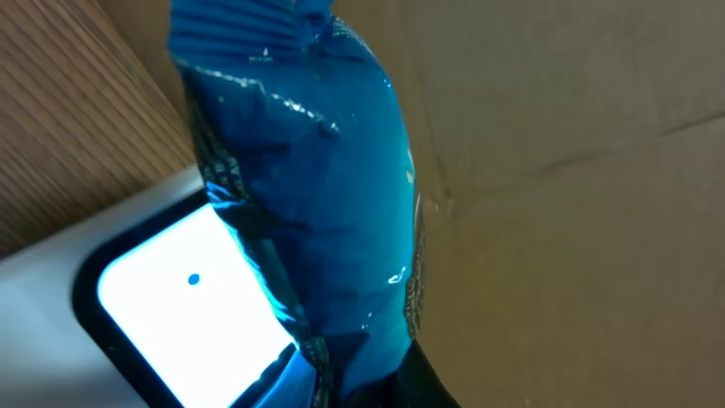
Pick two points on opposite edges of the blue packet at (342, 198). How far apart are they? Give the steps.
True span ≈ 3.5 cm
Edges: (223, 220), (413, 186)
Span in the image = √((413 - 223)² + (220 - 186)²) = 193 px
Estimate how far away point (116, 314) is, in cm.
10.3
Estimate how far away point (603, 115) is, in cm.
17.6
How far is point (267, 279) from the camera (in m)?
0.062
